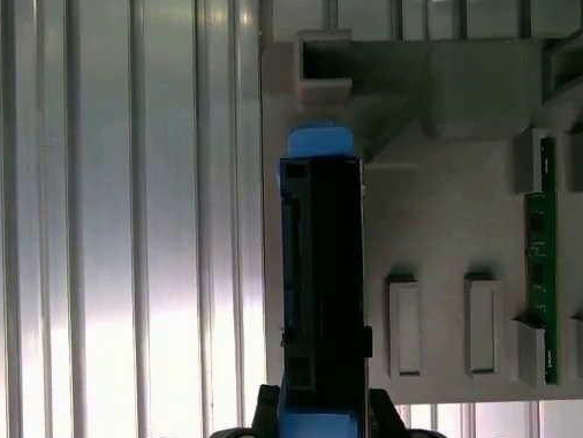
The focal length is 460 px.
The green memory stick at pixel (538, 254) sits 26 centimetres from the camera.
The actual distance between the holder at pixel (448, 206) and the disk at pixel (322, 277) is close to 18 centimetres.
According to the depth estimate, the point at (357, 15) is 28 centimetres from the camera.
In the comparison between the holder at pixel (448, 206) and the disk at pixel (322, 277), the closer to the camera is the disk.
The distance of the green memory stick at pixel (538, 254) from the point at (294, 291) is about 20 centimetres.
